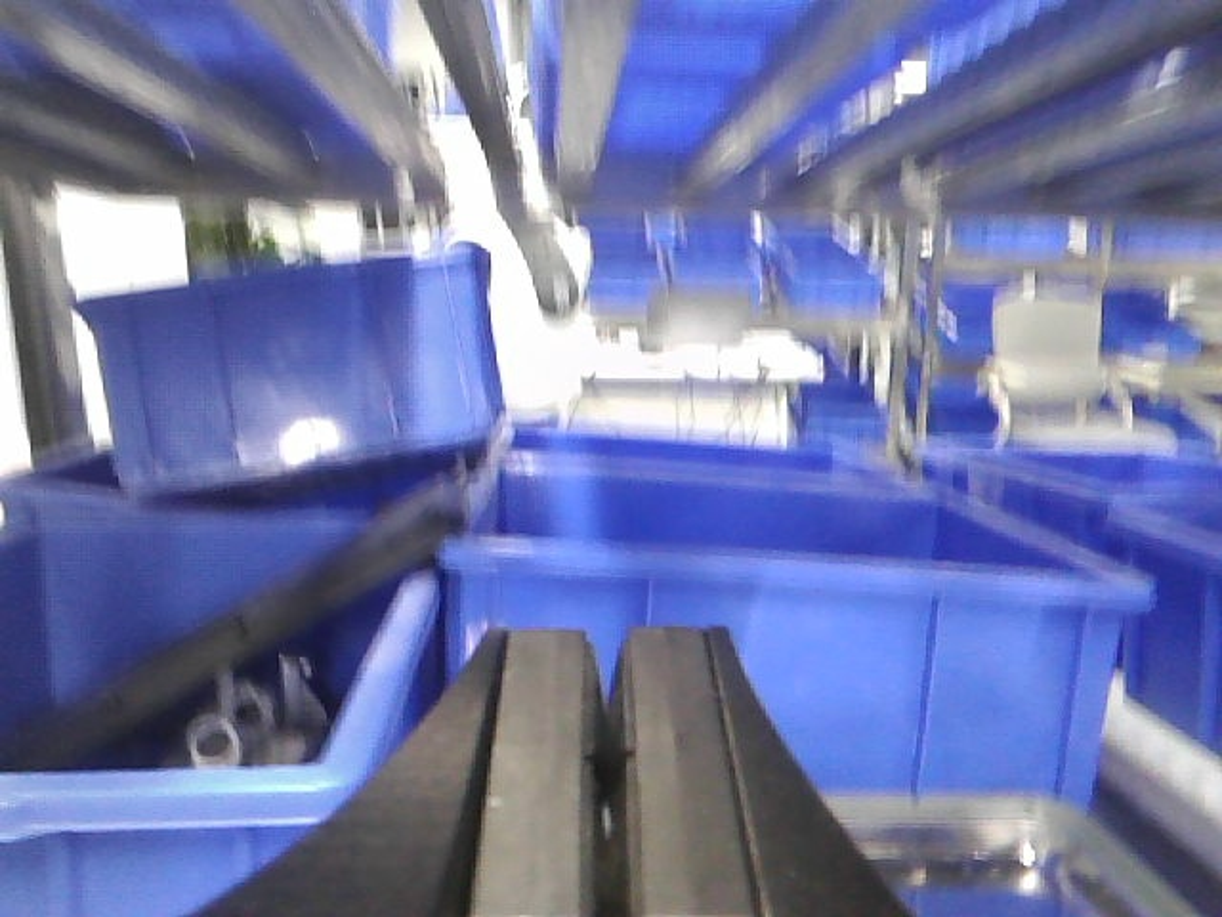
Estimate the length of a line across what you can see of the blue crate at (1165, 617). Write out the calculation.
Physical span ≈ 19.2 cm
Edge pixels: (1165, 497), (1165, 719)
Apparent span = 719 - 497 = 222 px
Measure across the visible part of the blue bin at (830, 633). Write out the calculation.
Physical span ≈ 45.1 cm
Edge pixels: (447, 581), (1109, 671)
Apparent span = sqrt((1109 - 447)^2 + (671 - 581)^2) = 668 px
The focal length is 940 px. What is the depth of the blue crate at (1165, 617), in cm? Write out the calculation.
Distance from the camera = focal length * physical span / apparent span = 940 * 19.2 / 222 = 81.3 cm
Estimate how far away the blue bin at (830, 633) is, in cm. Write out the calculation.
Distance from the camera = focal length * physical span / apparent span = 940 * 45.1 / 668 = 63.5 cm
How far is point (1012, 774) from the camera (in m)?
0.651
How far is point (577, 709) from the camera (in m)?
0.101
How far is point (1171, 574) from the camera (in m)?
0.755
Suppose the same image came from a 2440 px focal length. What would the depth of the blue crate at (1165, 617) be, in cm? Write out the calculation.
Distance from the camera = focal length * physical span / apparent span = 2440 * 19.2 / 222 = 211.0 cm
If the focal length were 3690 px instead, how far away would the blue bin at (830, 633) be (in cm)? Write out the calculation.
Distance from the camera = focal length * physical span / apparent span = 3690 * 45.1 / 668 = 249.1 cm
